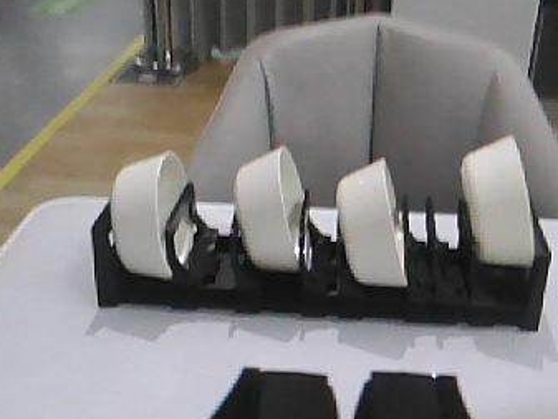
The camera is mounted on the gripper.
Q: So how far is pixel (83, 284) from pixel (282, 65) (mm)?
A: 402 mm
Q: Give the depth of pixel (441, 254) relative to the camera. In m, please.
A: 0.793 m
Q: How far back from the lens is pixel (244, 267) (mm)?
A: 761 mm
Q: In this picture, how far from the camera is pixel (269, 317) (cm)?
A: 74.1 cm
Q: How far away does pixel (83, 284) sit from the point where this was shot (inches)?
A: 31.0 in
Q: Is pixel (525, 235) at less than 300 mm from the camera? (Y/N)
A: N
